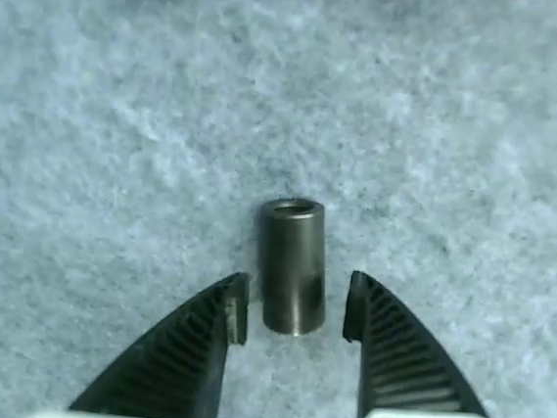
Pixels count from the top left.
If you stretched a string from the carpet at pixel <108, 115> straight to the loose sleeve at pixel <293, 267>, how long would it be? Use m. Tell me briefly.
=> About 0.065m apart.
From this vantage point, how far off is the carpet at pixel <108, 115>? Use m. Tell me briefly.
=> Maybe 0.120m.
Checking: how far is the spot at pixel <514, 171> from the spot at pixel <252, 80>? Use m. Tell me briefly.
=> I get 0.077m.
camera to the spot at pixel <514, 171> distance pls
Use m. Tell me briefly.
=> Its depth is about 0.123m.
